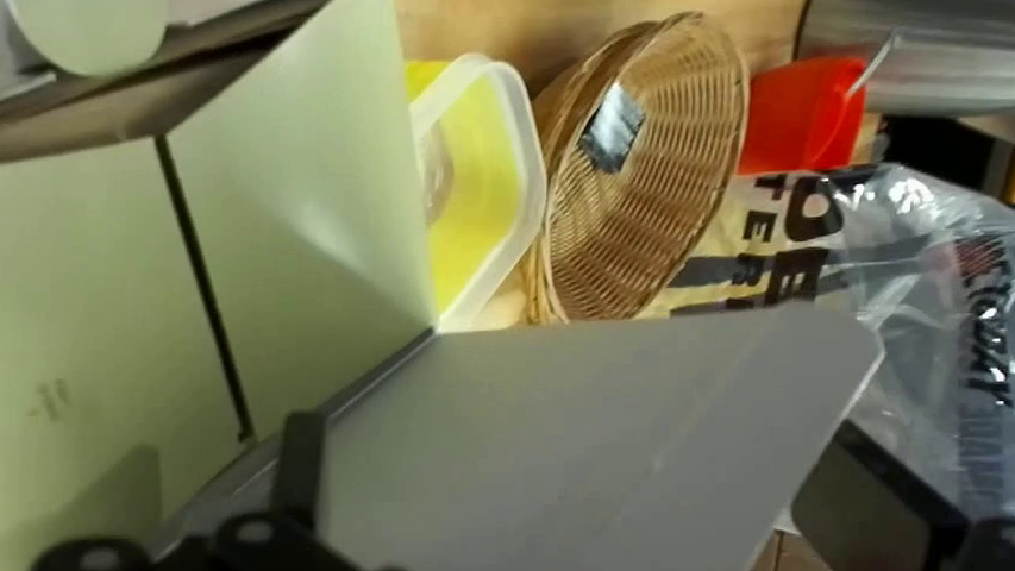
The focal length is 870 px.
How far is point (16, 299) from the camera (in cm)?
16.3
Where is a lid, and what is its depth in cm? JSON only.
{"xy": [462, 155], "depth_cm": 47.0}
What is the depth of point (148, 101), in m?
0.180
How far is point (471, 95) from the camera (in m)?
0.425
